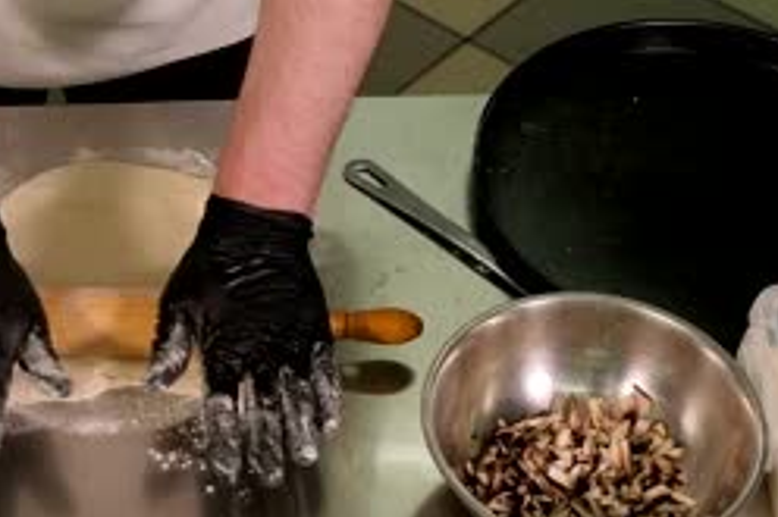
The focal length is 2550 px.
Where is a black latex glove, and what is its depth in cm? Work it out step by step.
Pixel: (252, 339)
Endpoints: (233, 202), (271, 487)
Size in pixels = sqrt((271 - 233)^2 + (487 - 202)^2) = 288 px
Physical size: about 18.2 cm
Depth = focal length * physical size / size in pixels = 2550 * 18.2 / 288 = 161.1 cm
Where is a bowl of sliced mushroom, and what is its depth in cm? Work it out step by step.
Pixel: (594, 430)
Endpoints: (425, 393), (763, 465)
Size in pixels = sqrt((763 - 425)^2 + (465 - 393)^2) = 346 px
Physical size: about 21.8 cm
Depth = focal length * physical size / size in pixels = 2550 * 21.8 / 346 = 160.7 cm
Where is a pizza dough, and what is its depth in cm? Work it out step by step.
Pixel: (105, 249)
Endpoints: (76, 399), (117, 164)
Size in pixels = sqrt((117 - 76)^2 + (399 - 164)^2) = 239 px
Physical size: about 16.6 cm
Depth = focal length * physical size / size in pixels = 2550 * 16.6 / 239 = 177.1 cm
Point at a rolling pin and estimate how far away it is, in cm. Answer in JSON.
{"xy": [89, 321], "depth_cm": 165.5}
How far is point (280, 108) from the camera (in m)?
1.66
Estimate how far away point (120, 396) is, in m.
1.66
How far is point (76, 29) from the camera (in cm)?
199.4
